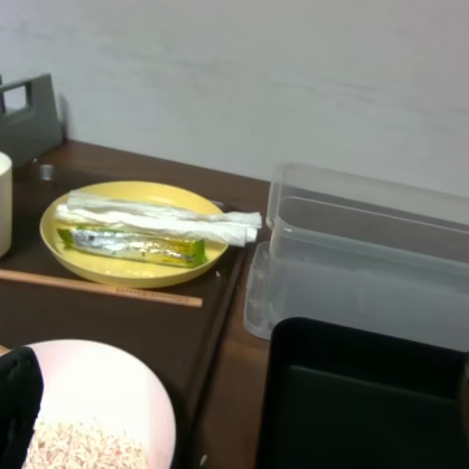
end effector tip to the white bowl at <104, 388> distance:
0.20 m
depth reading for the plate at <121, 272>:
0.38 m
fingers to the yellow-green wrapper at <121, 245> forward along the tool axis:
0.27 m
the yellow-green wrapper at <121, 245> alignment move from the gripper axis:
0.11 m left; 0.10 m down
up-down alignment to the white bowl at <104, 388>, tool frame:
0.13 m down
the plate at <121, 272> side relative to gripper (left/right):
left
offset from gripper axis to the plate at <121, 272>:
0.11 m left; 0.12 m down
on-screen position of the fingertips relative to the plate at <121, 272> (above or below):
below
